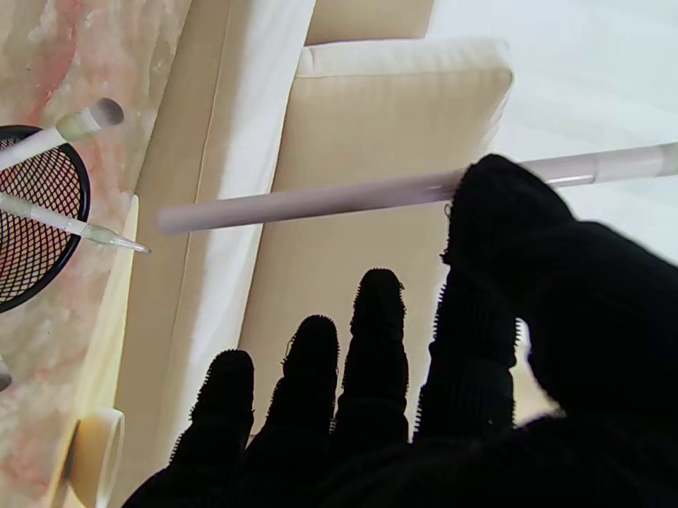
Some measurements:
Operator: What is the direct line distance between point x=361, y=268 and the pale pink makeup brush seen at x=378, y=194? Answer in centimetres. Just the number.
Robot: 29.4
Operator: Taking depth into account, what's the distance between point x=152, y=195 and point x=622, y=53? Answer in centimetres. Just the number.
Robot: 51.7
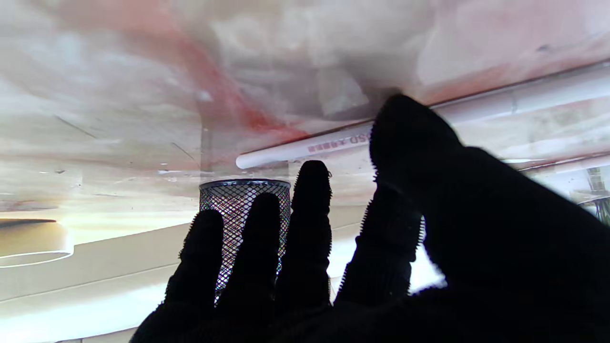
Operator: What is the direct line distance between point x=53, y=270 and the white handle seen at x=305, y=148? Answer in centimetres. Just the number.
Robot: 45.8
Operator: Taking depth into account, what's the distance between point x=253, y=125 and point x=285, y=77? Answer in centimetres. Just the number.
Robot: 3.4
